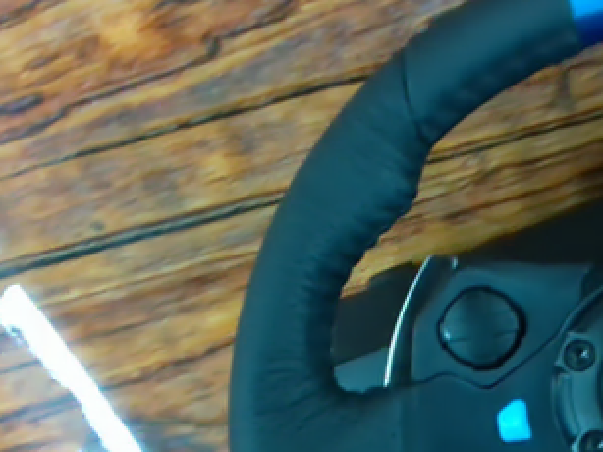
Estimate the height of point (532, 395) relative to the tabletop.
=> It's 163 mm up.
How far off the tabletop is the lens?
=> It's 358 mm up.
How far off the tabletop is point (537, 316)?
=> Its height is 150 mm.
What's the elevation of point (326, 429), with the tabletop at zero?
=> Its height is 157 mm.
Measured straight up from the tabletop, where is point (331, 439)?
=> Its height is 159 mm.
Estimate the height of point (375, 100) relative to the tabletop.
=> It's 91 mm up.
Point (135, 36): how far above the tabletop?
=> Its height is 0 mm.
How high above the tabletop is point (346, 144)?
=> It's 98 mm up.
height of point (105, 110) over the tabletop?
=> Its height is 0 mm.
